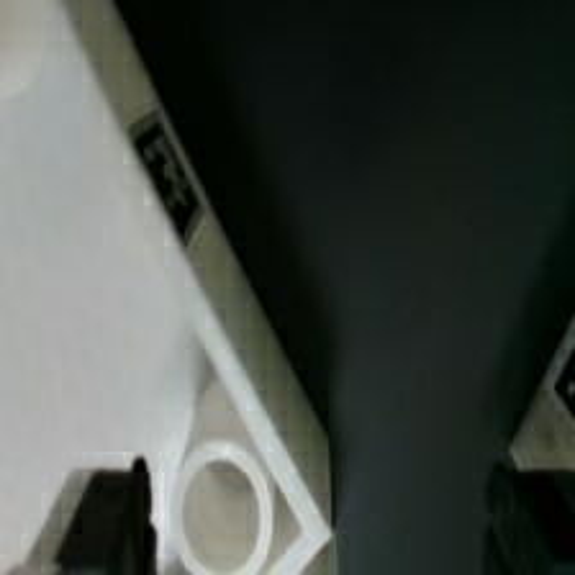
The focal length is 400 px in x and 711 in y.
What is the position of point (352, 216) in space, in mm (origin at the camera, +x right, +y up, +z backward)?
(22, 13, -142)

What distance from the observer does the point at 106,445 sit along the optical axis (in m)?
0.159

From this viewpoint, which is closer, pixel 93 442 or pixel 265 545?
pixel 265 545

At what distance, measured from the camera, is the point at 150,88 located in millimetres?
132

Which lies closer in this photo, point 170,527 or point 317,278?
point 317,278

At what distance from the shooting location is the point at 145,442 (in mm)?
159

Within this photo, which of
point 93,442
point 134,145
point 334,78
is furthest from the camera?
point 93,442

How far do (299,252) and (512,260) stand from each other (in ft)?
0.247

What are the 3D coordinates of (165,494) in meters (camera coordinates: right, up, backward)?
(-0.051, -0.048, -0.164)

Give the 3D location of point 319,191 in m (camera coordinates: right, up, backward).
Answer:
(0.010, 0.018, -0.140)

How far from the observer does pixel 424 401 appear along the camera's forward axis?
0.512 ft

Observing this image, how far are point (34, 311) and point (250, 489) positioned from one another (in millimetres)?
86

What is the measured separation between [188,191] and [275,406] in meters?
0.048

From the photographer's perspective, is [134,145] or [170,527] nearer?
[134,145]

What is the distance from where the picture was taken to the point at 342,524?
0.168 meters

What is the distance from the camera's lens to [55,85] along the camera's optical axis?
0.425 feet

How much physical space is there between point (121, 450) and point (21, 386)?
0.128 feet

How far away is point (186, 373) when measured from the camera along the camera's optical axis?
152 mm

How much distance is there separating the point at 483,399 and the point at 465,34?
0.076 m

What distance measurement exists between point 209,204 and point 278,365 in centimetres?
4.0

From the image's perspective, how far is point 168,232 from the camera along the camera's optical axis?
0.114 metres

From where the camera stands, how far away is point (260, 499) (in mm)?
131

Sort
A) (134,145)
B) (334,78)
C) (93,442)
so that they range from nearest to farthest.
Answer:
(134,145)
(334,78)
(93,442)
